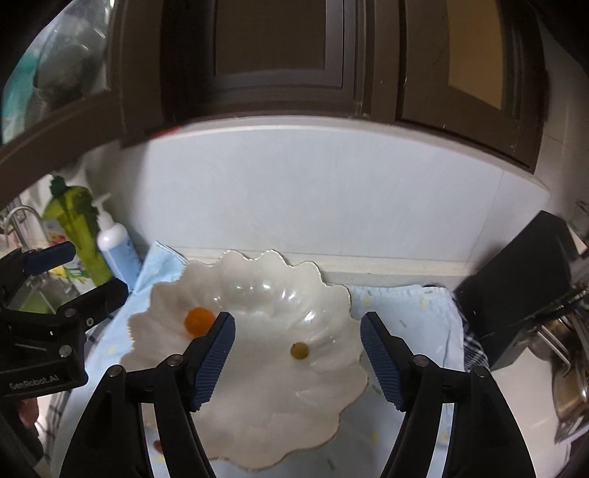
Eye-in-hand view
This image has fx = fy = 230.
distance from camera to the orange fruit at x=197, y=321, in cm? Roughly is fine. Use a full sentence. In camera coordinates, the orange fruit at x=197, y=321 has a depth of 26 centimeters.
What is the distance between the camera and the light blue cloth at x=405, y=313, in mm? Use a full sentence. The range from the camera to the light blue cloth at x=405, y=313 is 309 millimeters.
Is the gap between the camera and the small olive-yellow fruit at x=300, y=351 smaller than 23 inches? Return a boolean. true
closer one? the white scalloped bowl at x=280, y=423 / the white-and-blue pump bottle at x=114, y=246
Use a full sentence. Weighing the white scalloped bowl at x=280, y=423 against the white-and-blue pump bottle at x=114, y=246 for camera distance, the nearer is the white scalloped bowl.
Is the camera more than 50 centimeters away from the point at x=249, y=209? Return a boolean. false
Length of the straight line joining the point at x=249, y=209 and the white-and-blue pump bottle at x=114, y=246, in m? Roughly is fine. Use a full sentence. The straight-line distance between the point at x=249, y=209 and the white-and-blue pump bottle at x=114, y=246 is 0.23 meters.
